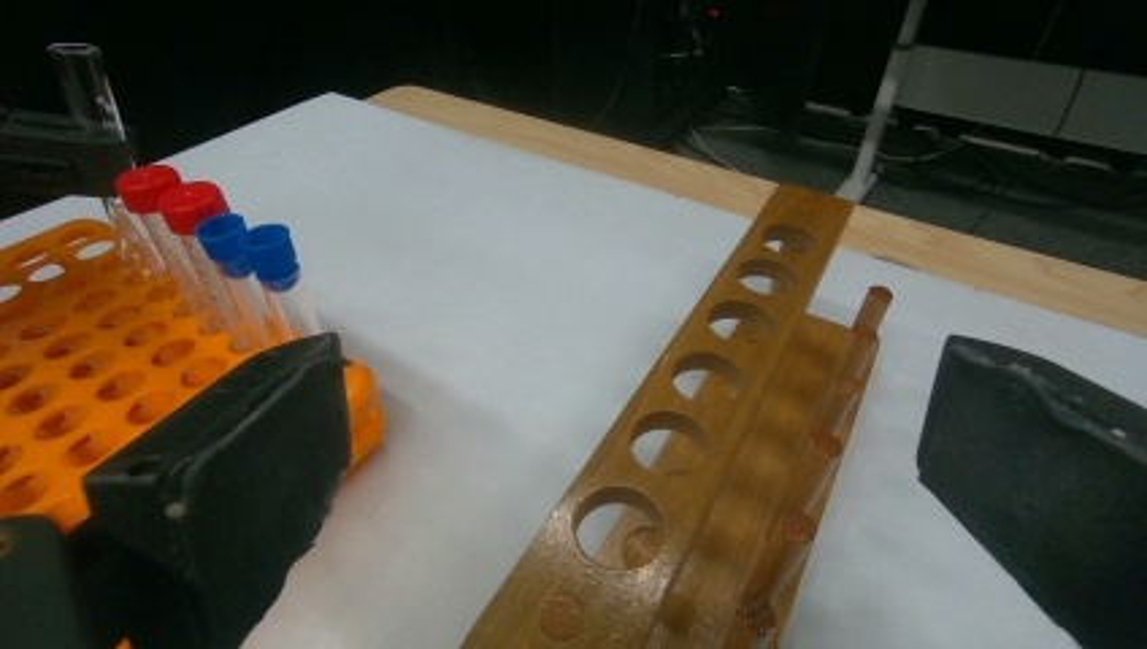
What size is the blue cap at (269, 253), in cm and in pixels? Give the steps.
Real span ≈ 2.2 cm
Endpoints: (261, 224), (279, 289)
Span in the image = √((279 − 261)² + (289 − 224)²) = 67 px
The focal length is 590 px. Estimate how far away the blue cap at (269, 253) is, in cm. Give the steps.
Distance from the camera = focal length × real span / span in the image = 590 × 2.2 / 67 = 19.4 cm
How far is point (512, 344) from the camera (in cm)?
32.1
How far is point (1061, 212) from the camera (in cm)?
153.9
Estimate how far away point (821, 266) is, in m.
0.23
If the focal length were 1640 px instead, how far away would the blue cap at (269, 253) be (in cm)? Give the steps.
Distance from the camera = focal length × real span / span in the image = 1640 × 2.2 / 67 = 53.9 cm
